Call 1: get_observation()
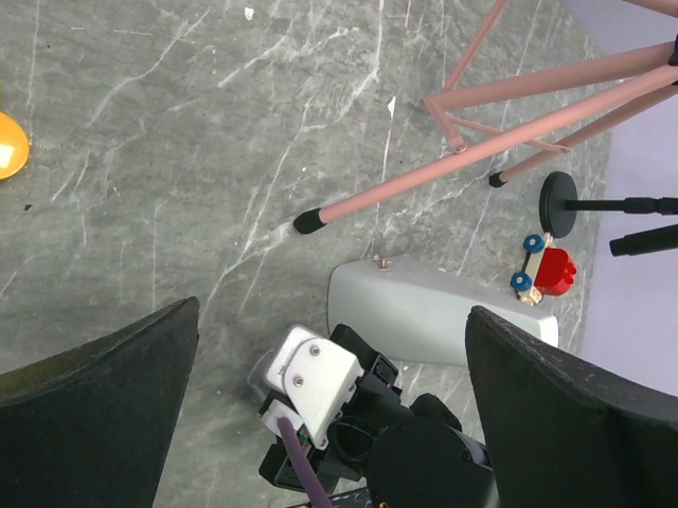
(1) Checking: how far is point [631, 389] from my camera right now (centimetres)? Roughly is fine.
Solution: about 8 centimetres
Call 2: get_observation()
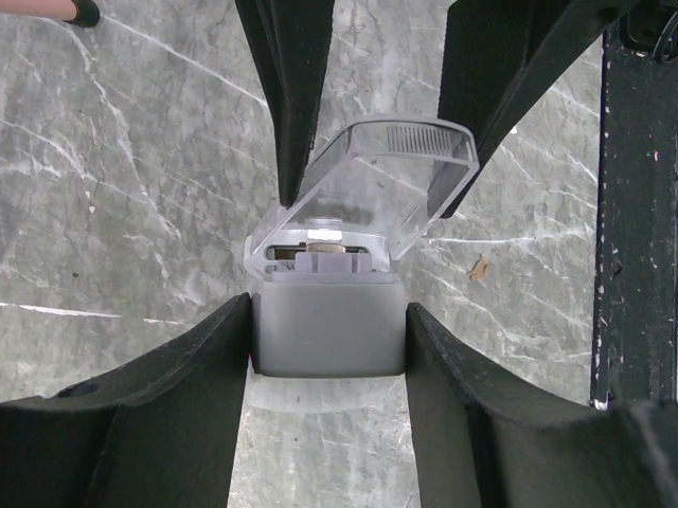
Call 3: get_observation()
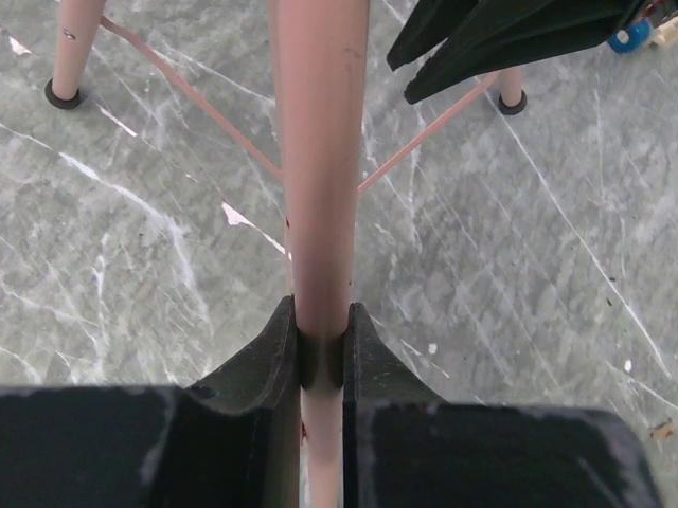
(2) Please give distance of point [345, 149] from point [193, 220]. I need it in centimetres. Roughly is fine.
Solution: about 25 centimetres
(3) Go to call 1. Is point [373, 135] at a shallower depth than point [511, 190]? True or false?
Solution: true
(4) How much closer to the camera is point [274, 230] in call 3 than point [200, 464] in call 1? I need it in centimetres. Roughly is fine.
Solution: 6 centimetres
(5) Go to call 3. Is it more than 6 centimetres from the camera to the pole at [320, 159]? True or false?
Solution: true
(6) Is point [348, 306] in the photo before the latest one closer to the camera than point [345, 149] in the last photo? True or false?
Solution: false
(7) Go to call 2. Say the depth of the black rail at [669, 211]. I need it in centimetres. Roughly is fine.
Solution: about 34 centimetres
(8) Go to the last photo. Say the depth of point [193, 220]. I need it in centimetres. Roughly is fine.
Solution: about 31 centimetres
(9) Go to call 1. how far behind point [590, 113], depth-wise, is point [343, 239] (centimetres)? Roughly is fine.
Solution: about 15 centimetres
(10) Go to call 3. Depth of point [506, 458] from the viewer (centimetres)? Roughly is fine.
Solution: about 3 centimetres
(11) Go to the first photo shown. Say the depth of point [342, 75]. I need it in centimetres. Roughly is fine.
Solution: about 44 centimetres
